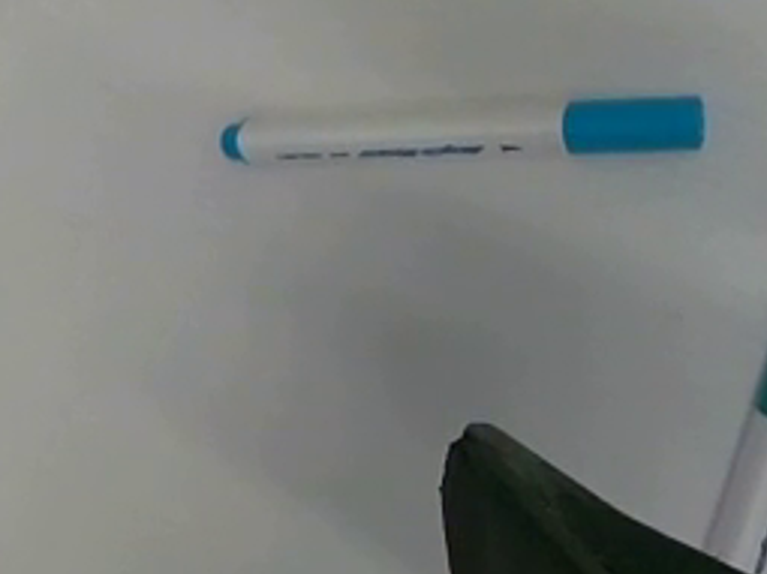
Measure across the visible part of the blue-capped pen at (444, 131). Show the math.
Physical size ≈ 12.3 cm
Endpoints: (220, 139), (704, 123)
Apparent size = √((704 - 220)² + (139 - 123)²) = 484 px
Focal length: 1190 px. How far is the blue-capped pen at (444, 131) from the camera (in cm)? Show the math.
Distance = focal length × physical size / apparent size = 1190 × 12.3 / 484 = 30.2 cm
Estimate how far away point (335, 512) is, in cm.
32.0
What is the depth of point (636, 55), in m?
0.276
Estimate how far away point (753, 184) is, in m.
0.266
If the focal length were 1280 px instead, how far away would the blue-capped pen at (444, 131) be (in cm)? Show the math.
Distance = focal length × physical size / apparent size = 1280 × 12.3 / 484 = 32.5 cm
